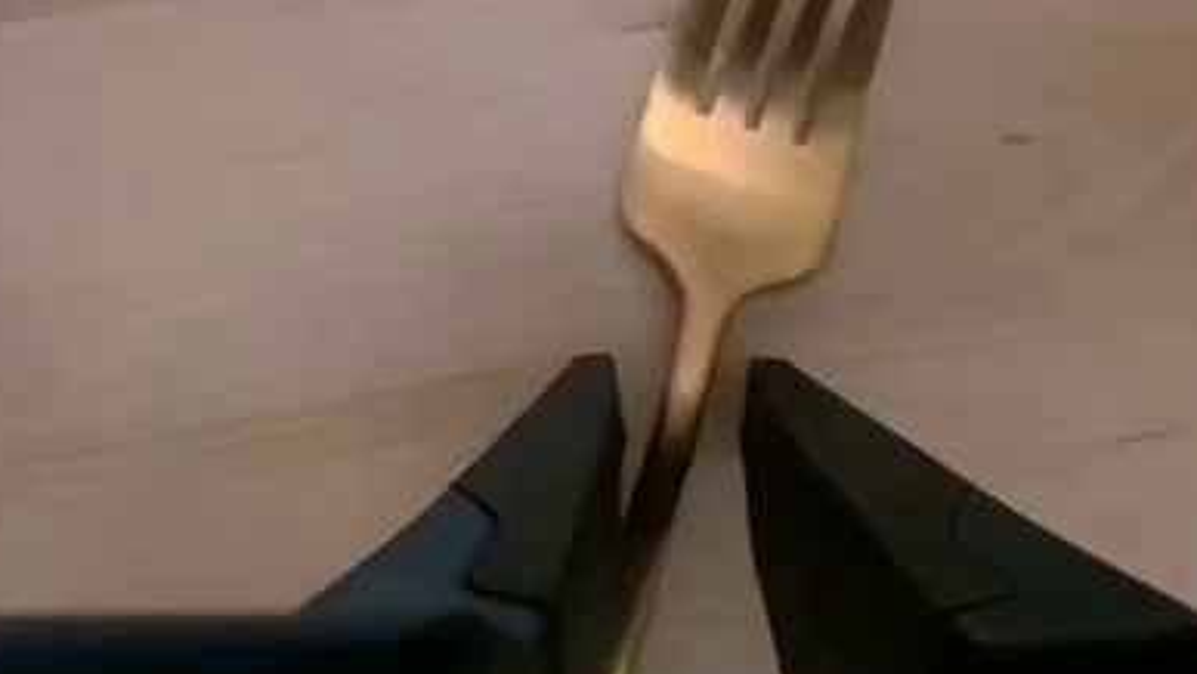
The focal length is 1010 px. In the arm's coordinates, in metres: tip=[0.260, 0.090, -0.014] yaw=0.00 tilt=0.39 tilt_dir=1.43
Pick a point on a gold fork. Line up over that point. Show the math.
Gold fork: at (768, 140)
Where the gripper would land: (688, 408)
Error right in the image ≈ 0.008 m
Error up in the image ≈ 0.029 m
Image right, in the arm's axes = (cos(yaw), sin(yaw)) = (cos(0.00), sin(0.00)) = (1.000, 0.000)
Image up, in the arm's axes = (-sin(yaw), cos(yaw)) = (0.000, 1.000)
Move = error right * image right + error up * image up = 0.008 * (1.000, 0.000) + 0.029 * (0.000, 1.000) = (0.008, 0.029) m
Goal = tip + move = (0.260, 0.090) + (0.008, 0.029) = (0.268, 0.119) m
Distance to move = sqrt(0.008^2 + 0.029^2) = 0.030 m
Lined up to begin with (within 0.02 m)? 0.030 >= 0.02, so no
